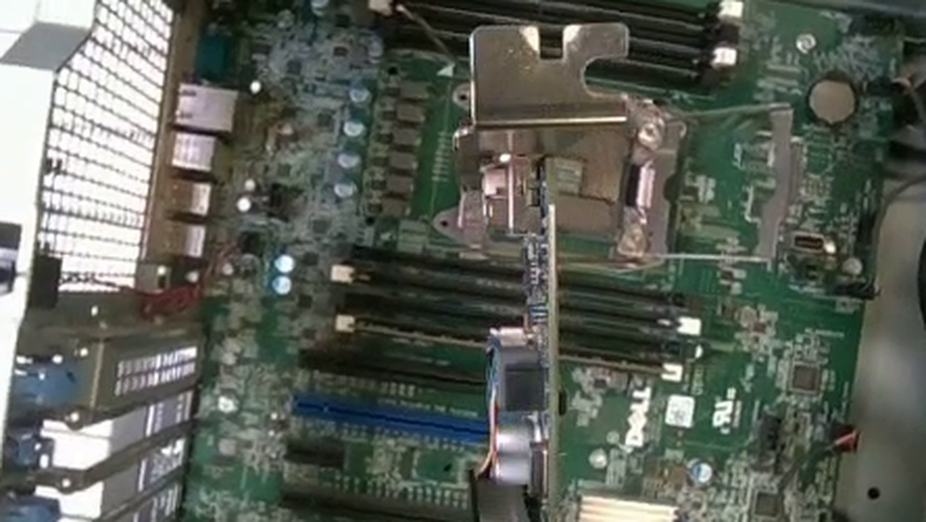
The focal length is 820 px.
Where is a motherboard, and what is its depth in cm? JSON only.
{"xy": [366, 270], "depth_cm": 34.9}
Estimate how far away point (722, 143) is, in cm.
35.6
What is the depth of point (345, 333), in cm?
35.8
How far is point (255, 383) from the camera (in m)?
0.360
